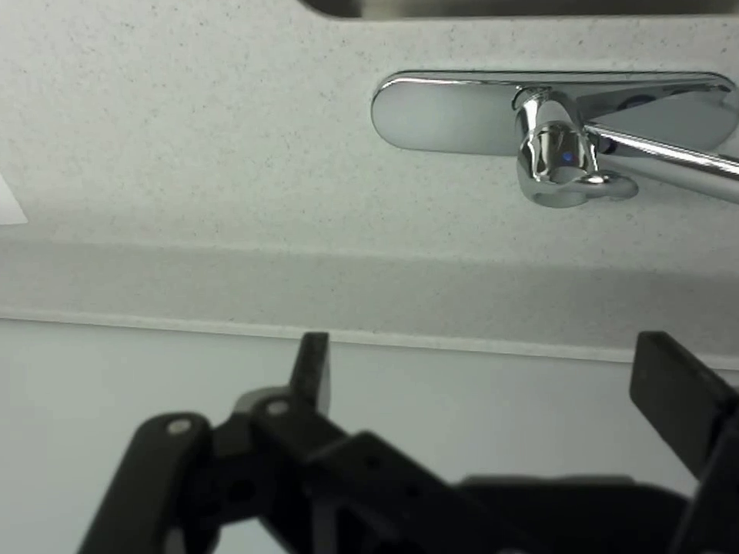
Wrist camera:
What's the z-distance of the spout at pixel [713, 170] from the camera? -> 34.8cm
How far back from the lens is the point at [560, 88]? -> 38.8cm
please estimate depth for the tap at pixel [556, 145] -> 34.4cm
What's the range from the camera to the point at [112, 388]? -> 42.7cm
